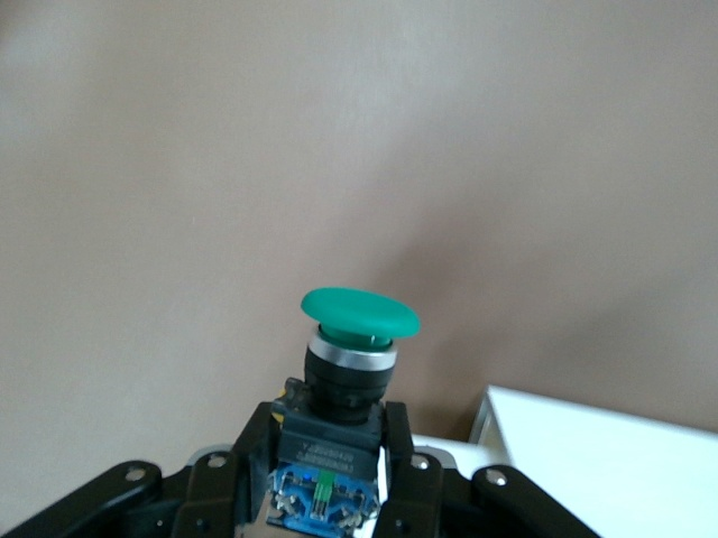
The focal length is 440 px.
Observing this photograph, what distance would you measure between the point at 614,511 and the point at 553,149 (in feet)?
0.93

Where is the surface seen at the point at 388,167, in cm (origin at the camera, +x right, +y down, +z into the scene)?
(2.4, -9.2, 38.7)

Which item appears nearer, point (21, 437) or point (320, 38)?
point (320, 38)

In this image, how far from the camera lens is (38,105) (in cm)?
39.6

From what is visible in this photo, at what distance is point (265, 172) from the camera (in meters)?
0.40

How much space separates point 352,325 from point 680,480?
0.37 metres

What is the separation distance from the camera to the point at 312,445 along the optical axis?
13.3 centimetres

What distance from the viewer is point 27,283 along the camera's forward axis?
1.476 ft

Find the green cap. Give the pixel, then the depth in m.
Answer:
(359, 313), 0.136 m

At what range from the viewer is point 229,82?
377mm

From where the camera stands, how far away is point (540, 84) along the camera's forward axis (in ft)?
1.17

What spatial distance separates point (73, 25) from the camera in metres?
0.37

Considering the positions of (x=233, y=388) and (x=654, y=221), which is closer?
(x=654, y=221)

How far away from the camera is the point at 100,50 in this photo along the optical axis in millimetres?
378

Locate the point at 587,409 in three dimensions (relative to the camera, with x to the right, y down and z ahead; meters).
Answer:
(0.226, 0.140, 0.432)

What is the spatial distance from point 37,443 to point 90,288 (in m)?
0.22

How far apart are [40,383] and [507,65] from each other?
581 millimetres

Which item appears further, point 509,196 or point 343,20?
point 509,196
